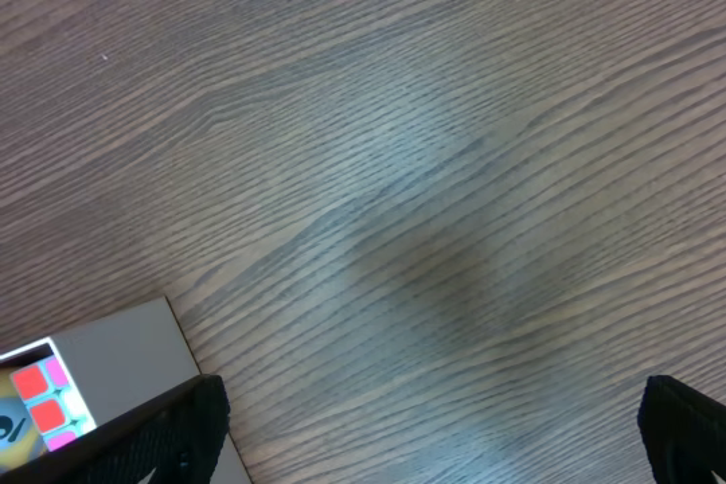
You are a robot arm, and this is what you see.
Operator: what's the in-plane offset to the round toy seen at (22,445) from the tool tip's line
Don't use digits.
Robot: left: twenty-three centimetres and down: fourteen centimetres
Operator: Tool tip moves 15 centimetres along its heading. Still short of the round toy seen at (22,445) afterwards? True or false?
Robot: false
